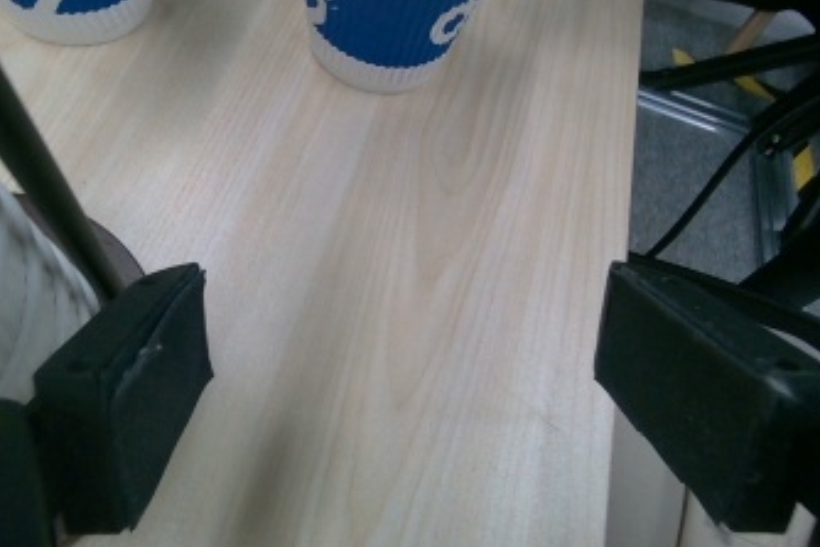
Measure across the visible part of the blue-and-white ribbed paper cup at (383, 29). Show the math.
Real span ≈ 5.4 cm
Edges: (310, 29), (457, 29)
Apparent span = 457 − 310 = 147 px
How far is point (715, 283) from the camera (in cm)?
40.0
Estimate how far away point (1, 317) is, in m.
0.09
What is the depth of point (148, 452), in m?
0.07
